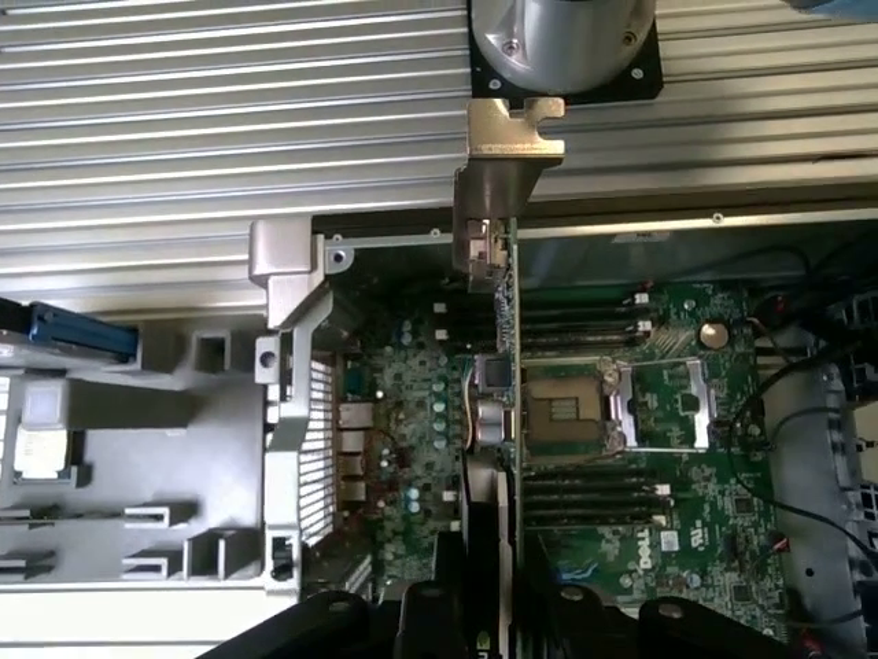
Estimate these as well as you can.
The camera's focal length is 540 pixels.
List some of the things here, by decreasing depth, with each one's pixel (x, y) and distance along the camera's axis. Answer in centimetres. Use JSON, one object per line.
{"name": "silver cylindrical mount", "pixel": [554, 47], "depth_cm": 41.2}
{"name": "blue plastic part", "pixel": [585, 574], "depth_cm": 37.9}
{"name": "green computer motherboard", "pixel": [694, 365], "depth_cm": 34.9}
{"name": "blue plastic part", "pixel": [50, 323], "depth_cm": 32.7}

